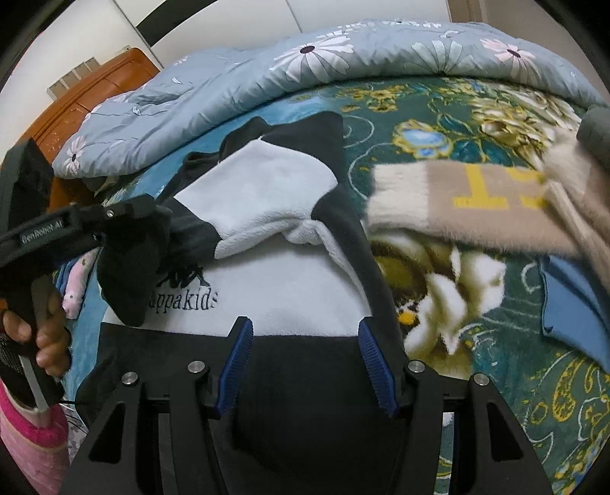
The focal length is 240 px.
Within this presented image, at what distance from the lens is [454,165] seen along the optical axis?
0.552ft

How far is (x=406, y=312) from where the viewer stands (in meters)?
0.144

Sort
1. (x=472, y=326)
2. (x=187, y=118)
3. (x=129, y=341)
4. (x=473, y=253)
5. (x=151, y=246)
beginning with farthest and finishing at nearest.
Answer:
(x=187, y=118)
(x=129, y=341)
(x=151, y=246)
(x=473, y=253)
(x=472, y=326)

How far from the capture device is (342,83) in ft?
1.153

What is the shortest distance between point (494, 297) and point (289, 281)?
0.156 metres

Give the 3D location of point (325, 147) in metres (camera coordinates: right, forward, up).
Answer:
(0.021, 0.209, 0.109)

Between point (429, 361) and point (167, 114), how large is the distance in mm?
836

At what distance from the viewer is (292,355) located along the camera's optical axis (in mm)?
148

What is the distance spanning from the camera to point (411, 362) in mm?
75

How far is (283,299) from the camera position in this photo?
0.573ft

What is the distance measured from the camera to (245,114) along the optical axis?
428 millimetres

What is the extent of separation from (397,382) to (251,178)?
222 millimetres

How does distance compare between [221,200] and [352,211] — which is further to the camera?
[221,200]

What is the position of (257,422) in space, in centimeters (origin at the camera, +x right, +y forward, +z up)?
(-3.2, 12.9, -11.1)

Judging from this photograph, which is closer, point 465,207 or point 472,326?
point 472,326

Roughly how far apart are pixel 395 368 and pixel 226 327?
146 mm

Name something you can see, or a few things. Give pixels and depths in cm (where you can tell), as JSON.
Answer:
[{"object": "black-and-white fleece jacket", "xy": [290, 289], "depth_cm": 17.7}, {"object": "floral quilt", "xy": [267, 76], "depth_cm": 36.4}, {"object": "blue cloth", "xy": [572, 312]}]

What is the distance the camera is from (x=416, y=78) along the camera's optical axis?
0.957 feet
